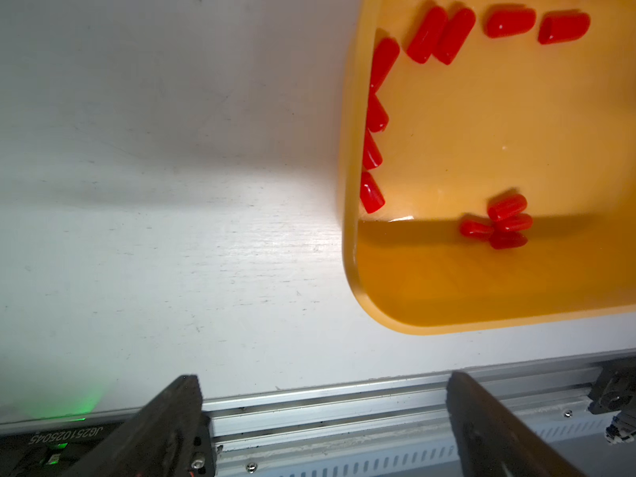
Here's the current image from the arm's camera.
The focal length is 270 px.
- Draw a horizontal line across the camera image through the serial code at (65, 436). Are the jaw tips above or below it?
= above
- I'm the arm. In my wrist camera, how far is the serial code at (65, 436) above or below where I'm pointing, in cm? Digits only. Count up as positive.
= -12.0
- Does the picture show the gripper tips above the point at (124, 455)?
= yes
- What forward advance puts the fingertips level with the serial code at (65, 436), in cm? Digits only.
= 4.8
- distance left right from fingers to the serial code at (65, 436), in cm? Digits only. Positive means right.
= -18.8
